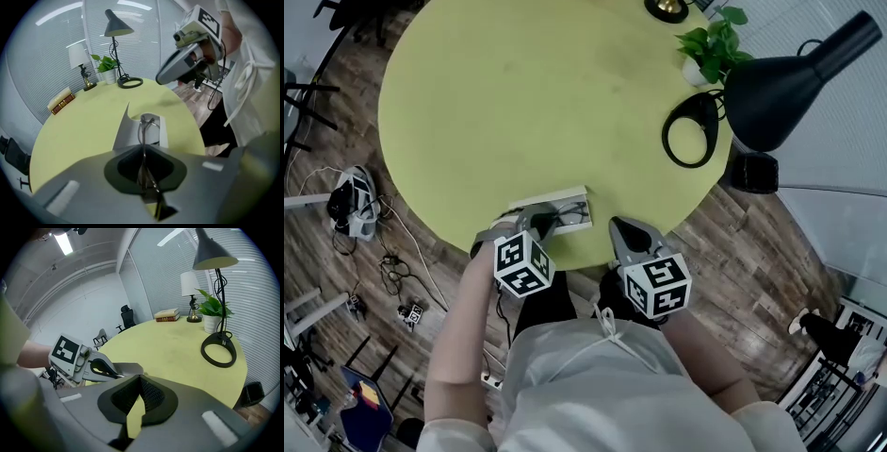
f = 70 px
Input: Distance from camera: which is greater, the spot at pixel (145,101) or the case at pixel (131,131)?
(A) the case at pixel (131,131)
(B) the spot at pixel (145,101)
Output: B
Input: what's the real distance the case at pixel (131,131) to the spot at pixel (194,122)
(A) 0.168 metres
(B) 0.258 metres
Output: A
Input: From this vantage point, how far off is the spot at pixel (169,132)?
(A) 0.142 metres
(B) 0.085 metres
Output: A
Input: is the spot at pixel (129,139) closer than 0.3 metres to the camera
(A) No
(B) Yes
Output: B
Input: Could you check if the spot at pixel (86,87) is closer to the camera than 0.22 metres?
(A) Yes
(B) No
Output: B
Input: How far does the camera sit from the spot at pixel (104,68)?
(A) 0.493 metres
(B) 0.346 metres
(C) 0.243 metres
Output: B
